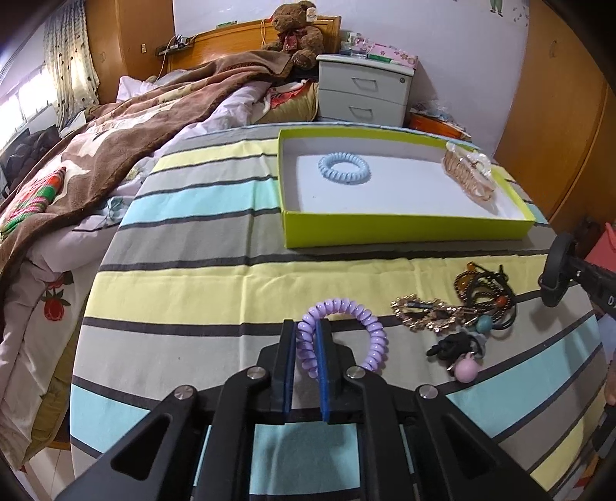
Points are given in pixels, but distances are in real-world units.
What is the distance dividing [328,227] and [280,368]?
0.101 m

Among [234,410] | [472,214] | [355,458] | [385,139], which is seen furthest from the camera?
[385,139]

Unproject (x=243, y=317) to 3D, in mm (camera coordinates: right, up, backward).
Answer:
(-38, -32, -141)

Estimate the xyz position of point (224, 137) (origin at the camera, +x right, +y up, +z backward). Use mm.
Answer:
(-118, 186, -296)

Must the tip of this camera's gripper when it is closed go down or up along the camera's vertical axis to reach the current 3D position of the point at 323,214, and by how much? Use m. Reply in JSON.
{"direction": "up", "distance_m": 0.066}

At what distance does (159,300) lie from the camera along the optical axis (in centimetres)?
14.5

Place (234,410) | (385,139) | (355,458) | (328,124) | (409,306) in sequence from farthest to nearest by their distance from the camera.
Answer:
(328,124)
(385,139)
(409,306)
(355,458)
(234,410)

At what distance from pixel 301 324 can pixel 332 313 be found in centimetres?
2.0

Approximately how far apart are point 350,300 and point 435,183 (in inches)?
7.44

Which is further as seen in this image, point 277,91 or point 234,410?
point 277,91

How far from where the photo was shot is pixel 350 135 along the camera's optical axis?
0.797 feet

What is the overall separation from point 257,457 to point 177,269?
5.45 inches

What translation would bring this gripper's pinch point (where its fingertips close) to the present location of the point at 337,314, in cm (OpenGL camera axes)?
(2.1, 0.4, -1.4)

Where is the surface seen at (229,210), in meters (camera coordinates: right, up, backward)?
(-0.067, 0.049, -0.198)

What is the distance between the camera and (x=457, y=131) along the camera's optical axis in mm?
886

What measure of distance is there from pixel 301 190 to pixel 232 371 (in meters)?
0.162

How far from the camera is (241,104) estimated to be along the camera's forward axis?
542mm

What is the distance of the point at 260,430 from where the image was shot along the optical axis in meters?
0.102

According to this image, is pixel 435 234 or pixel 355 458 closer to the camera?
pixel 355 458

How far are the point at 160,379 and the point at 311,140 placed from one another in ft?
0.878

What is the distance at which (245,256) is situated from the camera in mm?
168

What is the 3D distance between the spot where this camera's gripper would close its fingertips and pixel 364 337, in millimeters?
37

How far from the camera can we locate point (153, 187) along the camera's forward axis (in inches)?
8.96

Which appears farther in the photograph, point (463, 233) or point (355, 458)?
point (463, 233)

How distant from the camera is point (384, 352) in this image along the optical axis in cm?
12.9

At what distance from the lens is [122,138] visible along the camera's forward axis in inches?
16.93

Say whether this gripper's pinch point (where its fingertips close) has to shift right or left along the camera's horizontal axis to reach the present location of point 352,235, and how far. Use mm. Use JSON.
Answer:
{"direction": "right", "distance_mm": 34}
